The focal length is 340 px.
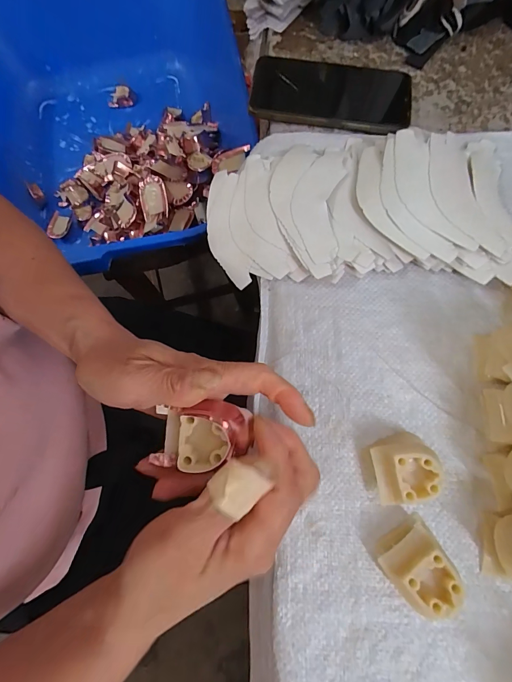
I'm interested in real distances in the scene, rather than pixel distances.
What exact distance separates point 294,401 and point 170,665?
3.217 ft

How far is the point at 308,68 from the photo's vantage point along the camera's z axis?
0.35 meters

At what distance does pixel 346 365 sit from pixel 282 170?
0.19 meters

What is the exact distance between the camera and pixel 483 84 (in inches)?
14.11

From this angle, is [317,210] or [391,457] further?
[317,210]

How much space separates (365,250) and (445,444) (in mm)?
166

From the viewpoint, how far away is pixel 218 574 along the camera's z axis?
0.16 metres

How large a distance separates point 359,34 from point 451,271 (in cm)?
30.0

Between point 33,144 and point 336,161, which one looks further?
point 33,144

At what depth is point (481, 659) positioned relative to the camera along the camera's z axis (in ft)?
0.78

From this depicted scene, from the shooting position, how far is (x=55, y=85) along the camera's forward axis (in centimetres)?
64.8

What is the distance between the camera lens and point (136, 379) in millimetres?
174

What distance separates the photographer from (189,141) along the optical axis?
18.37 inches

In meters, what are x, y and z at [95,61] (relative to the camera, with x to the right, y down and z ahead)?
(-0.330, -0.578, 0.655)

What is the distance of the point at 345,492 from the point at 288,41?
0.47 metres

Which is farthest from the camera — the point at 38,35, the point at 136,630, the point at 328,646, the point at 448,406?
the point at 38,35

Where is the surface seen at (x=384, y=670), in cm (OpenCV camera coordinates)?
(8.3, 21.3, 23.6)

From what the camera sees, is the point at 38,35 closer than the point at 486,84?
No

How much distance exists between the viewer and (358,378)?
27.8 centimetres

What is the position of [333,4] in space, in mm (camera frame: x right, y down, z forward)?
(84, -366, 348)

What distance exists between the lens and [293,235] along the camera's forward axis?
0.29 meters

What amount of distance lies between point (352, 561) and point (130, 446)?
234 mm

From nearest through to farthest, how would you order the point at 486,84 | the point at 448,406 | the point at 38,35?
1. the point at 448,406
2. the point at 486,84
3. the point at 38,35
